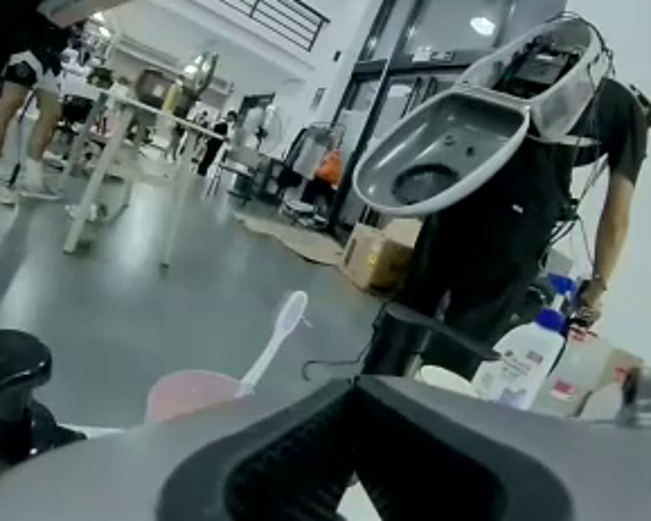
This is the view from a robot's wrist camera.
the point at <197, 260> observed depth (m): 2.0
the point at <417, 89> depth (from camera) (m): 3.7
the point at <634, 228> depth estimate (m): 1.7
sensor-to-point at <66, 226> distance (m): 1.6
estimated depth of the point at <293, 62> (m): 5.3
